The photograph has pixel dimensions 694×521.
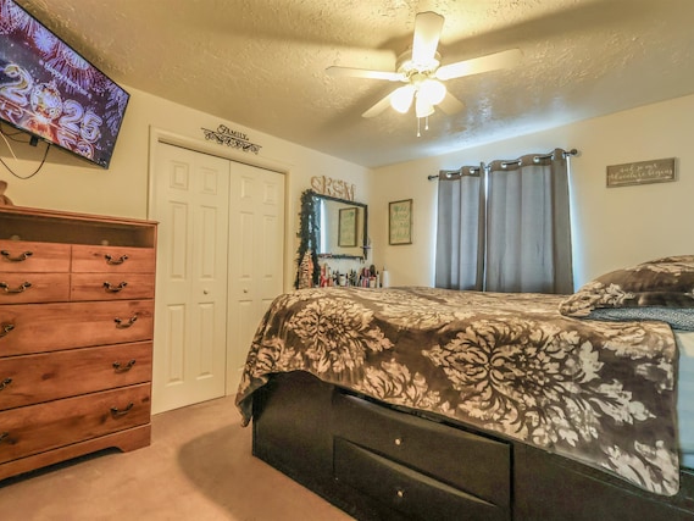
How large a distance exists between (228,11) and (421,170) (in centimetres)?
253

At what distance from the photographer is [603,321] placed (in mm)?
1026

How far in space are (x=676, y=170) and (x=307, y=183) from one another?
294 centimetres

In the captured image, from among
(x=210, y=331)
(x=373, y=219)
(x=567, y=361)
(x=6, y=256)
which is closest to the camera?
(x=567, y=361)

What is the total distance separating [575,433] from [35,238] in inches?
110

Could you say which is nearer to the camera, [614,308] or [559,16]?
[614,308]

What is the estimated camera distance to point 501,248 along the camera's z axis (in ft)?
10.1

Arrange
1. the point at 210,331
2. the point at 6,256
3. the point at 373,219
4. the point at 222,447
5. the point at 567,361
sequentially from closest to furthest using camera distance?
the point at 567,361, the point at 6,256, the point at 222,447, the point at 210,331, the point at 373,219

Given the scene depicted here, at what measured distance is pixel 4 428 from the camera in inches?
63.9

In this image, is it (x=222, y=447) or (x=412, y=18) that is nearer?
(x=412, y=18)

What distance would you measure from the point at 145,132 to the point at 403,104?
1.83 meters

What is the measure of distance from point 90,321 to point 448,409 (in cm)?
189

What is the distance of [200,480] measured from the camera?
1.71 m

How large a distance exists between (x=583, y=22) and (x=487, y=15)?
0.49 meters

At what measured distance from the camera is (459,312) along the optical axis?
1295 millimetres

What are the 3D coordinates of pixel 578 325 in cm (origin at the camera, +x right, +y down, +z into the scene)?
(69, 19, 101)

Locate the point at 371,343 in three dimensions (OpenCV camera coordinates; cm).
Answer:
(10, 34, 141)

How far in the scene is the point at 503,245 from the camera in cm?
307

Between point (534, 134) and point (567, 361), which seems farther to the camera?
point (534, 134)

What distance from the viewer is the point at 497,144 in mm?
3212

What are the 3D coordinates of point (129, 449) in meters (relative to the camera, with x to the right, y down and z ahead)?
(-1.25, 1.09, 1.98)

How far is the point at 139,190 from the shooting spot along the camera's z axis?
2.44 m

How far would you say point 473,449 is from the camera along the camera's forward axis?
114 cm
